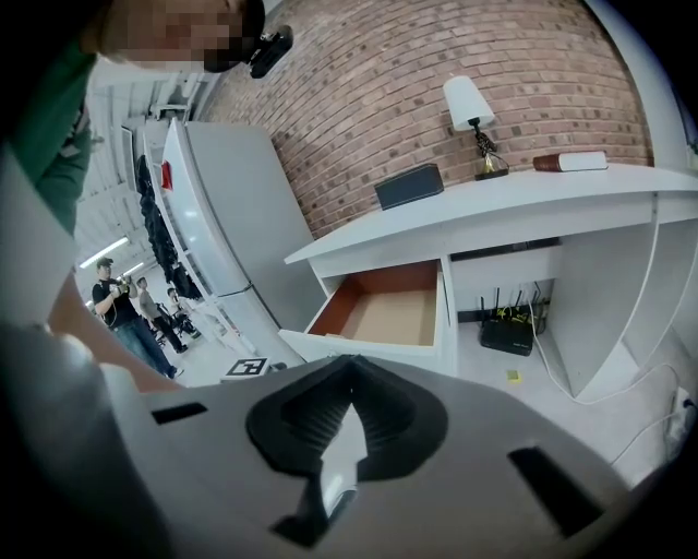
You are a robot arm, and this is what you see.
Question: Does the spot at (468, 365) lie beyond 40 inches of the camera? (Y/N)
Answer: N.

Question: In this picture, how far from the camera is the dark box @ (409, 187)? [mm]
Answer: 454 millimeters.

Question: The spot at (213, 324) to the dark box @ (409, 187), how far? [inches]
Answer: 85.5 inches.

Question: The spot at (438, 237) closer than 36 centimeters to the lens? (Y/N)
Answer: Y.

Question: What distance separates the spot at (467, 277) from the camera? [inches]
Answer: 26.8 inches.

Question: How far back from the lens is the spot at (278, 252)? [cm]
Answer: 76.1 centimeters.

